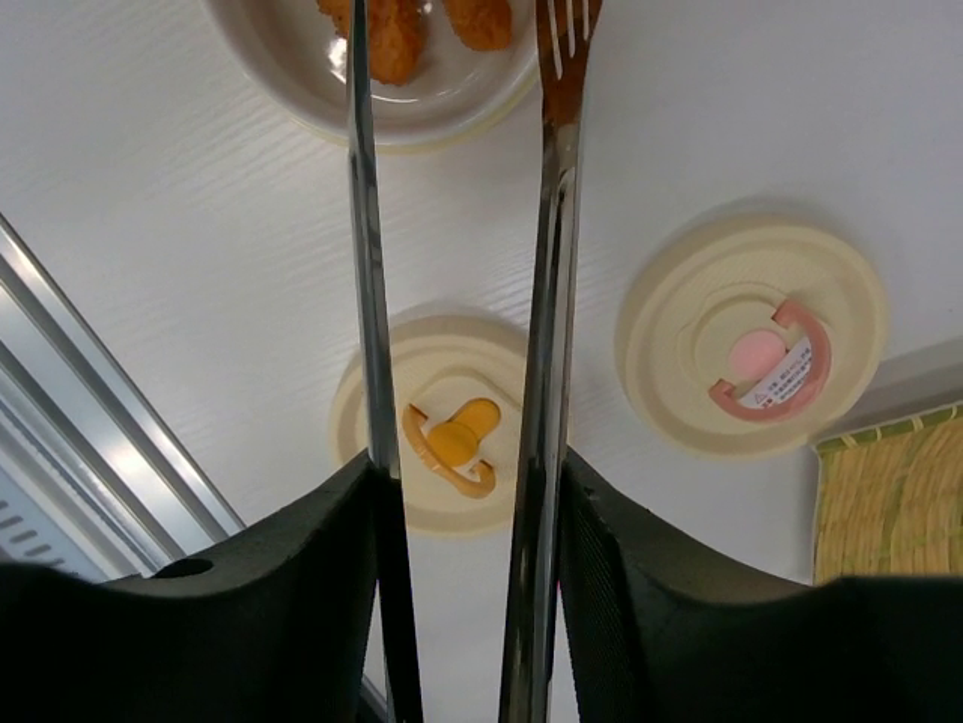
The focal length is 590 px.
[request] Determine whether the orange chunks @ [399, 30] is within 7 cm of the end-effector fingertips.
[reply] No
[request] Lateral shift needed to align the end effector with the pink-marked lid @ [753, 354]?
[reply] Right by 12.4 cm
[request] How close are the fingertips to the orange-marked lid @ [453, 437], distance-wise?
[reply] 12.8 cm
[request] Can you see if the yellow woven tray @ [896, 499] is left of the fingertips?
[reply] No
